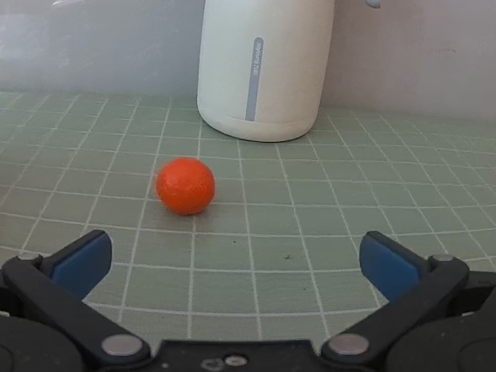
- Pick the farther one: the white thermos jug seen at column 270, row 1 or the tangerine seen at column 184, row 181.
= white thermos jug
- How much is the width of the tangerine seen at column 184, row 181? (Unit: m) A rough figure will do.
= 0.04
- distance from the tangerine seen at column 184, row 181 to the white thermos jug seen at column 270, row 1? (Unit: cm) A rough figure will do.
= 17
